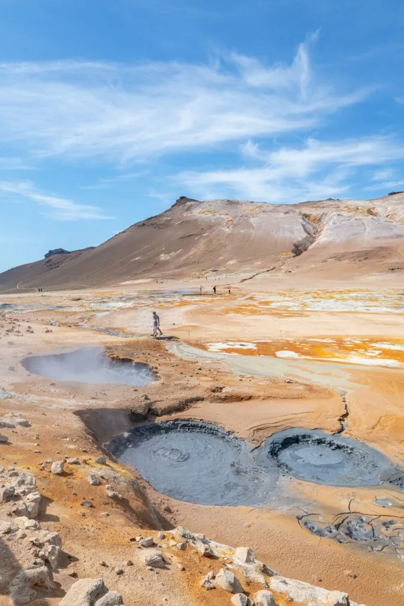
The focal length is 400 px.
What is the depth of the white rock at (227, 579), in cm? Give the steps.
Opposite edges: (216, 574), (243, 591)
True span ≈ 29.4 cm
Span in the image = √((243 − 216)² + (591 − 574)²) = 32 px
Distance = focal length × true span ÷ span in the image = 400 × 29.4 ÷ 32 = 367.5 cm
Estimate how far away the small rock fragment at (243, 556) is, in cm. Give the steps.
Opposite edges: (234, 555), (254, 555)
True span ≈ 22.0 cm
Span in the image = 254 − 234 = 20 px
Distance = focal length × true span ÷ span in the image = 400 × 22.0 ÷ 20 = 440.0 cm
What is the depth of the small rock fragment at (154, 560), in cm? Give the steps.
Opposite edges: (143, 562), (165, 562)
True span ≈ 22.1 cm
Span in the image = 165 − 143 = 22 px
Distance = focal length × true span ÷ span in the image = 400 × 22.1 ÷ 22 = 401.8 cm
